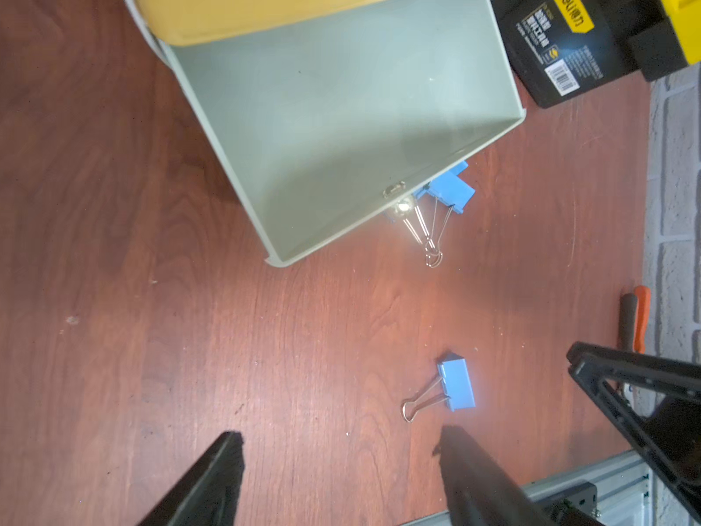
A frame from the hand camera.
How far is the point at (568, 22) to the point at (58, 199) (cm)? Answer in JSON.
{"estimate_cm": 45.1}

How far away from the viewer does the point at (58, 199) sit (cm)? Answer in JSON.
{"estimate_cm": 16.7}

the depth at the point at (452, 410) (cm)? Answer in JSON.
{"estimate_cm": 30.5}

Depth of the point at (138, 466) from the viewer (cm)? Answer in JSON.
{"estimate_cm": 18.1}

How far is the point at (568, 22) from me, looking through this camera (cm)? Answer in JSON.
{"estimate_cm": 30.3}

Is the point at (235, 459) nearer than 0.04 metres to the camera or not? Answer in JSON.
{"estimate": false}

